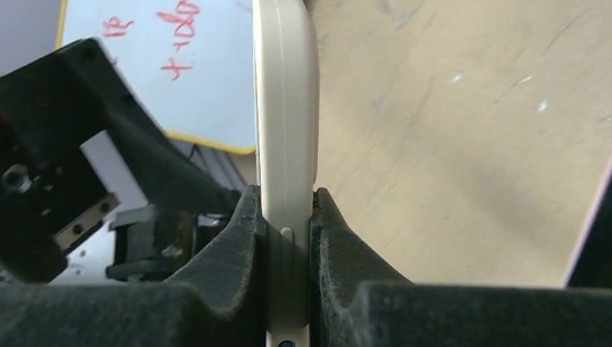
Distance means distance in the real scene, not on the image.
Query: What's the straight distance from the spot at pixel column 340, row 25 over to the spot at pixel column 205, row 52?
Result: Around 6.3 in.
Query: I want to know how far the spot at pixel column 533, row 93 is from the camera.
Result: 11.2 in.
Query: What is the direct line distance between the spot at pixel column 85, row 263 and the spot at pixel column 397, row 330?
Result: Looks like 19.5 in.
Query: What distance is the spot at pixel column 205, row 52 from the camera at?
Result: About 21.2 in.
